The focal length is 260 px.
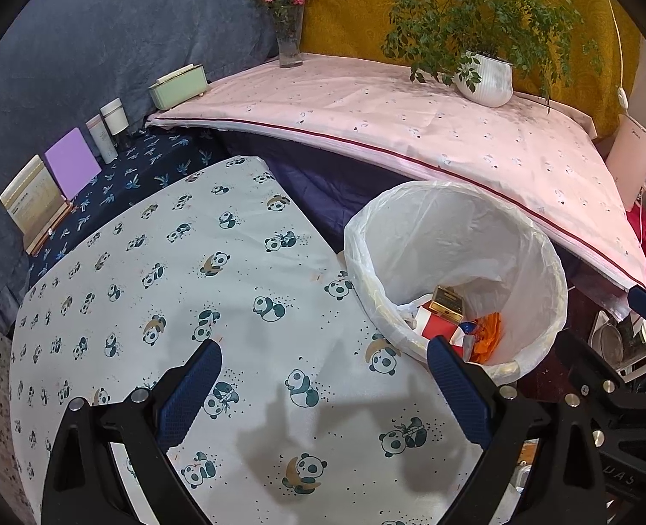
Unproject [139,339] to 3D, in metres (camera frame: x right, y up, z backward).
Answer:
(-0.198, -0.084, -0.224)

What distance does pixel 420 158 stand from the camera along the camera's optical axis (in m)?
0.323

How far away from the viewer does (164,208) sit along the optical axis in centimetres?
35.9

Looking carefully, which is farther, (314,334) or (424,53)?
(424,53)

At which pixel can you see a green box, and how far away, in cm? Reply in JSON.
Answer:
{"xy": [177, 86], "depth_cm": 61.1}

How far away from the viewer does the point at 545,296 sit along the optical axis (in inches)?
8.69

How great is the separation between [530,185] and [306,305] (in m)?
0.336

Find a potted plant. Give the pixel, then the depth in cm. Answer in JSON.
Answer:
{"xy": [485, 80], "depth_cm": 41.7}

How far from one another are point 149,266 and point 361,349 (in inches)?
10.87

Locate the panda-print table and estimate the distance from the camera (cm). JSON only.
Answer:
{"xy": [185, 284], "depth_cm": 26.3}

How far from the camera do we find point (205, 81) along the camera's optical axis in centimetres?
67.1

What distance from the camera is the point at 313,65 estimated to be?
0.787m

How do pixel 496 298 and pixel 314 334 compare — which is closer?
pixel 314 334

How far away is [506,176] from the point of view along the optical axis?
11.13 inches

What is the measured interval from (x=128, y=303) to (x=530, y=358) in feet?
1.410

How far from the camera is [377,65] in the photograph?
741mm

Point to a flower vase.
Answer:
[289, 36]

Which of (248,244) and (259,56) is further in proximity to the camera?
(259,56)

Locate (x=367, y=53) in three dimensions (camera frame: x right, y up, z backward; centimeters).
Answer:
(17.8, 84.0, -79.6)

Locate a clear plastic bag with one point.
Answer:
(530,259)

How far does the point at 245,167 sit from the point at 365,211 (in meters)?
0.241

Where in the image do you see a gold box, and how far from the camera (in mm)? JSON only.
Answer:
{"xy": [446, 304], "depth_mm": 372}

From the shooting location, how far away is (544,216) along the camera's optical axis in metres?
0.246
